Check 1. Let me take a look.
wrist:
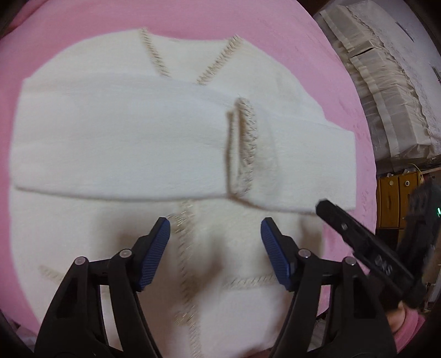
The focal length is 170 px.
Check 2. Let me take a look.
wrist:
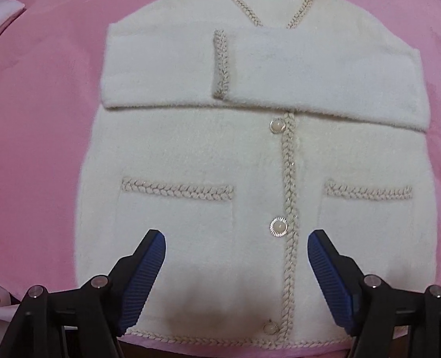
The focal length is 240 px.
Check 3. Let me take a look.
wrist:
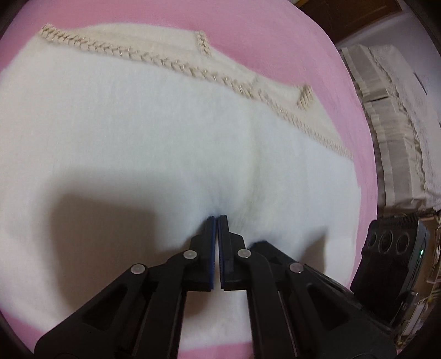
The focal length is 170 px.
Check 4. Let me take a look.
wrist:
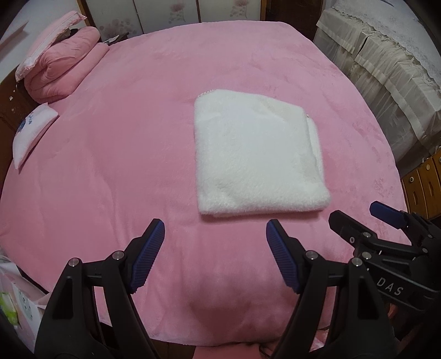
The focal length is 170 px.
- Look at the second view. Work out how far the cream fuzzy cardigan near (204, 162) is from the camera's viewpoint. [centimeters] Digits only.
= 30.8
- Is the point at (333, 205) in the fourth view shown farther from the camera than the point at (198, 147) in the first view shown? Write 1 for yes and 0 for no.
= 1
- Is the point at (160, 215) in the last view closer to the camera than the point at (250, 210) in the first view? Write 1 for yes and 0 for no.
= 0
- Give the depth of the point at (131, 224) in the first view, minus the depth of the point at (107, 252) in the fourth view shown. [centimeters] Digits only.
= -12.7
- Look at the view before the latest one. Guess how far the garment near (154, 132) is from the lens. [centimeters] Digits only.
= 10.6
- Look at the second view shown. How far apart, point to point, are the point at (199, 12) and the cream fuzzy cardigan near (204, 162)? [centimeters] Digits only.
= 29.1
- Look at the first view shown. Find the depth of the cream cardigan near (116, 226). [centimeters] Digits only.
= 15.1
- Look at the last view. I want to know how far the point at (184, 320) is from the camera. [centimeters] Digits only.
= 23.2
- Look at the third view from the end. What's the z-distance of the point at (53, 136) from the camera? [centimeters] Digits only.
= 34.5
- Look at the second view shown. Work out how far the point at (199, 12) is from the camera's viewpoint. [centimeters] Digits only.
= 36.6
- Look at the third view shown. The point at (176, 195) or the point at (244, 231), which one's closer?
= point at (176, 195)
